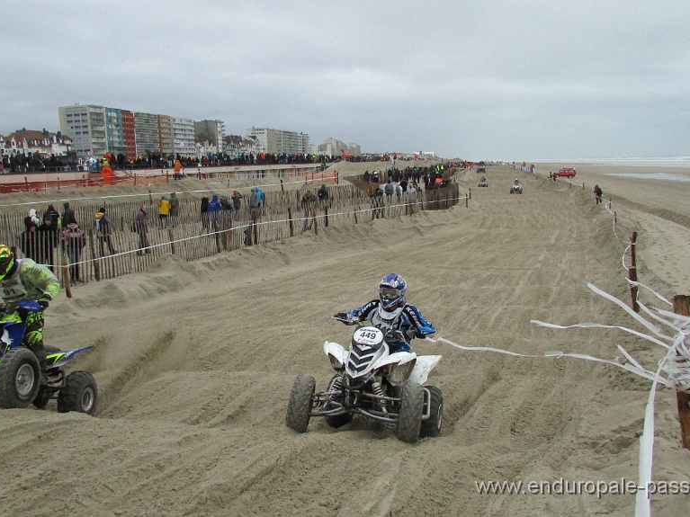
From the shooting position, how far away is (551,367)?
7.32 meters

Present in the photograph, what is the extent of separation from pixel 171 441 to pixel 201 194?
938 inches

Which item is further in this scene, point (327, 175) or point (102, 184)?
point (327, 175)

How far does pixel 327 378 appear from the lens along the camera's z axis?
6.93m

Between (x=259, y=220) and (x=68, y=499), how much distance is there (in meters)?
13.6

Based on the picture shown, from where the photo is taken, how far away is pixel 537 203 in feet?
114

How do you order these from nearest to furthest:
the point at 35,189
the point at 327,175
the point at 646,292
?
the point at 646,292 < the point at 35,189 < the point at 327,175

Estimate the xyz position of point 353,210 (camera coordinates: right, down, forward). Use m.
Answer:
(0.33, -1.85, 20.84)

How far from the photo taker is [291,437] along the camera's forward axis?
461cm

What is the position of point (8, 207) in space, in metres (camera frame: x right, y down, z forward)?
(-12.13, -1.85, 18.87)

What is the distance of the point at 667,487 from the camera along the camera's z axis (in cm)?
344

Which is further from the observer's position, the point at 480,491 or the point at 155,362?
the point at 155,362

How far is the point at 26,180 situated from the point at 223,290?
16445 millimetres

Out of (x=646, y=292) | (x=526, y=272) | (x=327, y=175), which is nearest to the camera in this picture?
(x=646, y=292)

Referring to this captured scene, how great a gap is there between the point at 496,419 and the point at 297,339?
3.75 metres

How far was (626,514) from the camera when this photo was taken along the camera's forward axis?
3328mm

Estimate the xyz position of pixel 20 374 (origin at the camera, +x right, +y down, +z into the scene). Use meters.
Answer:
(-2.99, 1.07, 4.82)

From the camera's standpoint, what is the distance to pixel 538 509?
3.56 meters

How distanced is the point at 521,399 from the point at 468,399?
587mm

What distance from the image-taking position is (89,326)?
899 centimetres

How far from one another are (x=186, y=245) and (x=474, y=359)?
8.85 m

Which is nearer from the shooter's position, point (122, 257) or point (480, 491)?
point (480, 491)

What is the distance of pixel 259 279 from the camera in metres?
14.1
